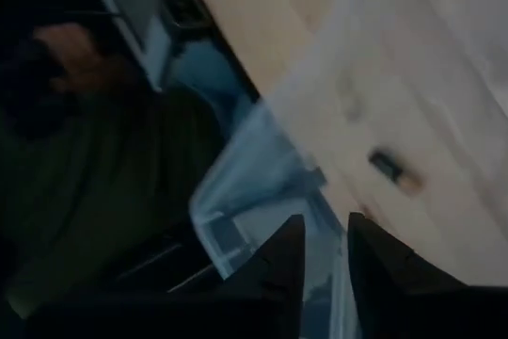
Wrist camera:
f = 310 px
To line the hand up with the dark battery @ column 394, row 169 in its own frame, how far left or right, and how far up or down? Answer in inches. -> Go 3.0in right and 1.4in down.
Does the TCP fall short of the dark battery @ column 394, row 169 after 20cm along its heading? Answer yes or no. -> No
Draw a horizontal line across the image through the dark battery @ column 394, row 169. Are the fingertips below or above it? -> In the image, the fingertips are below the dark battery @ column 394, row 169.
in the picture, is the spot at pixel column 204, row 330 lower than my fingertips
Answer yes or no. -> Yes.
